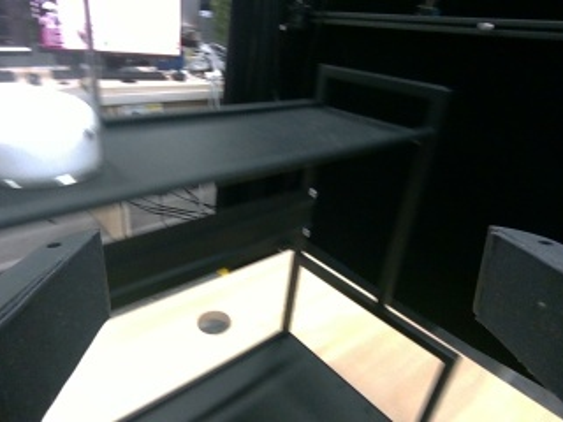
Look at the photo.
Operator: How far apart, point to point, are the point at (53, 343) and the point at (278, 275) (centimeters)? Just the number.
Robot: 59.9
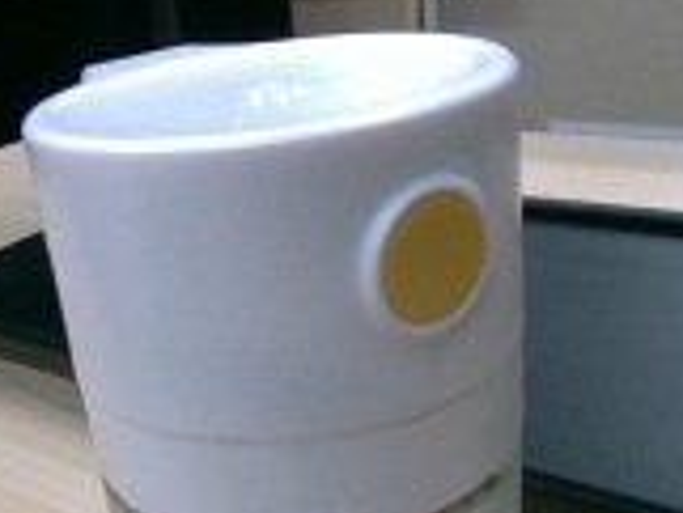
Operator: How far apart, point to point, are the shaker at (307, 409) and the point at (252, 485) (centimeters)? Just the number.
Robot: 1.3
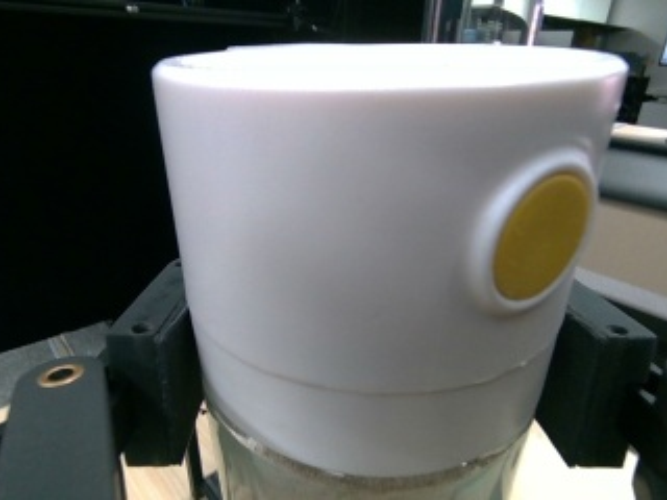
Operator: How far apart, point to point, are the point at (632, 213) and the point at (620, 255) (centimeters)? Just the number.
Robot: 13.3
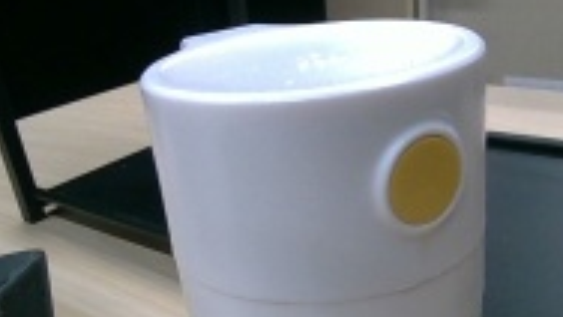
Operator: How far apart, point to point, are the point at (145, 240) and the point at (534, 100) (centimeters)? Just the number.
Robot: 31.6
